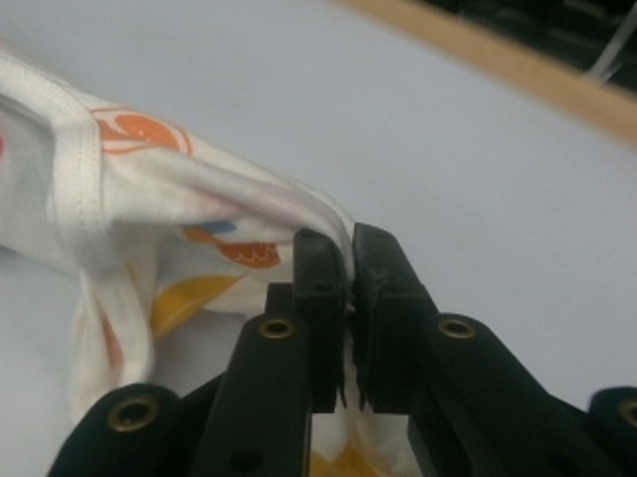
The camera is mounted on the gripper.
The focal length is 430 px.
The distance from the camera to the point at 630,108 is 34.7 cm.
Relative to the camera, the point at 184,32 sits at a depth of 32.2 cm.
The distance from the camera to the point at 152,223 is 12.0 cm.
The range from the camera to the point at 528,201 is 24.6 cm.
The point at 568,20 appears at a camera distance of 150.9 cm.
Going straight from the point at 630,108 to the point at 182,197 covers 37.3 cm.
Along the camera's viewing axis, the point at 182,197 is 11.8 cm out.
